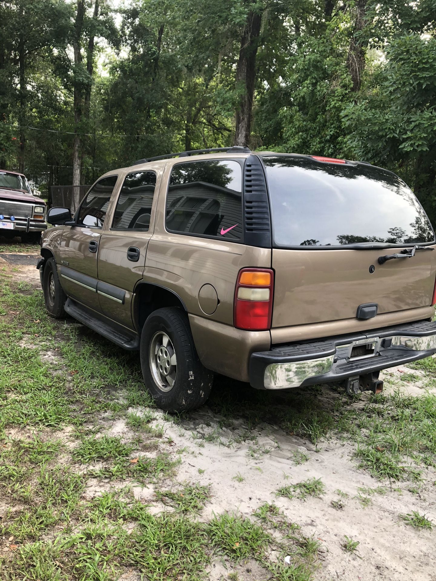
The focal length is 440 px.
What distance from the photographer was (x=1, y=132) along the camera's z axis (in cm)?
2188

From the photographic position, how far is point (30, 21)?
917 inches

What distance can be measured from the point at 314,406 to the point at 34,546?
241 cm

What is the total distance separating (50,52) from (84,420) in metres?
27.1

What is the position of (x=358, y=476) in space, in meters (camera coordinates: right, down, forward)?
(0.89, 1.18, 2.82)

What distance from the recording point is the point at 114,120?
99.6ft

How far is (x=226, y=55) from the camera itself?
20609 millimetres

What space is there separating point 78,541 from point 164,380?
1541 mm

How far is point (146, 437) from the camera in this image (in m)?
3.13

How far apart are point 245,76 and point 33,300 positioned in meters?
17.6

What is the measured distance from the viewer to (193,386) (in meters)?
3.21

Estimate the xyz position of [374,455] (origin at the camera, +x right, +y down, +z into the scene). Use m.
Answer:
(1.07, 1.13, 3.02)

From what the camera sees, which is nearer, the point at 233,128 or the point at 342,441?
the point at 342,441

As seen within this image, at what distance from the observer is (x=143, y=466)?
2.77m

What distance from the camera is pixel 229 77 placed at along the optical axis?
23484 millimetres

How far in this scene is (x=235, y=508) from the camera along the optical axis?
2459 millimetres

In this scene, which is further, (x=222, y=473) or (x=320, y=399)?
(x=320, y=399)

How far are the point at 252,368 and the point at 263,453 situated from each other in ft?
2.44

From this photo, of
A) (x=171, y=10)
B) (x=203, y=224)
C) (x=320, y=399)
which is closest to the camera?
(x=203, y=224)

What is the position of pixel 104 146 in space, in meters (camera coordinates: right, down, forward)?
(-8.33, -10.57, 32.56)

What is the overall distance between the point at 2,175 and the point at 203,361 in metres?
12.3

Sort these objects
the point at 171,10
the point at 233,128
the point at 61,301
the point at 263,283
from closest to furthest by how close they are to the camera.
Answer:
the point at 263,283 → the point at 61,301 → the point at 171,10 → the point at 233,128

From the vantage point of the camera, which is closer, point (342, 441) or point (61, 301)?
point (342, 441)
